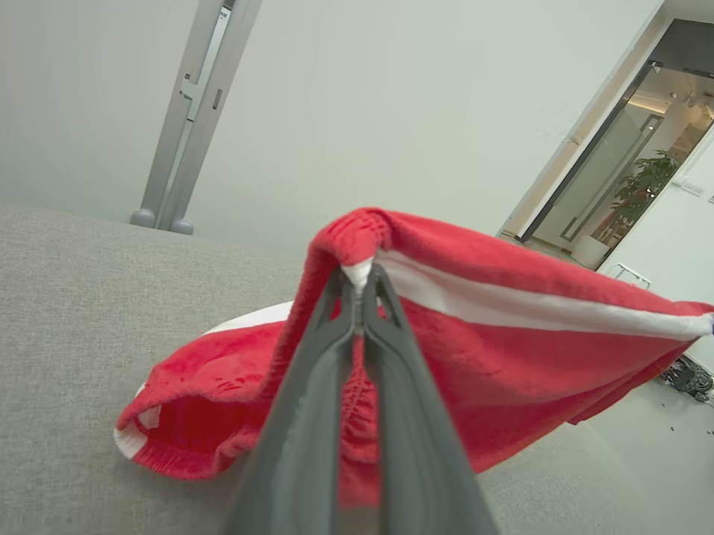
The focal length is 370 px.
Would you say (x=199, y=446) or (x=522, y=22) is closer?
(x=199, y=446)

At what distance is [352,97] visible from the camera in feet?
2.39

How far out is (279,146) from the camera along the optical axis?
719 millimetres

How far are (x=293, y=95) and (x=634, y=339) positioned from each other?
665 millimetres

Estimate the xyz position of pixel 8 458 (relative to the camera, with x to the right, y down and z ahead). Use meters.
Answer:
(-0.175, 0.097, 0.172)

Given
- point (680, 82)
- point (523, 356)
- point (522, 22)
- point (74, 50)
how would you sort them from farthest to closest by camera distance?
point (680, 82)
point (522, 22)
point (74, 50)
point (523, 356)

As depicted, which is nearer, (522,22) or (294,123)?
(294,123)

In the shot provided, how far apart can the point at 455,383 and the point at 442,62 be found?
31.93 inches

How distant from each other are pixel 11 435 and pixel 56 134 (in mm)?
561

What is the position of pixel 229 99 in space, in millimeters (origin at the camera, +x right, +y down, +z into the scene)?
(-226, -300, 628)

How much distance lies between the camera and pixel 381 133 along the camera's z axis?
0.81 m

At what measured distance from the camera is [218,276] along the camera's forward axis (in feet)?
1.27

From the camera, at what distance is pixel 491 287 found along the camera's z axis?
0.12 metres

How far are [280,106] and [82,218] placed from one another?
0.42 meters

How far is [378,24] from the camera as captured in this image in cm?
66.7

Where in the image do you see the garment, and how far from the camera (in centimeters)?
(465, 357), 13.5 centimeters

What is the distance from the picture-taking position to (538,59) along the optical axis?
88.6 cm

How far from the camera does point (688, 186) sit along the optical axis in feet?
10.82
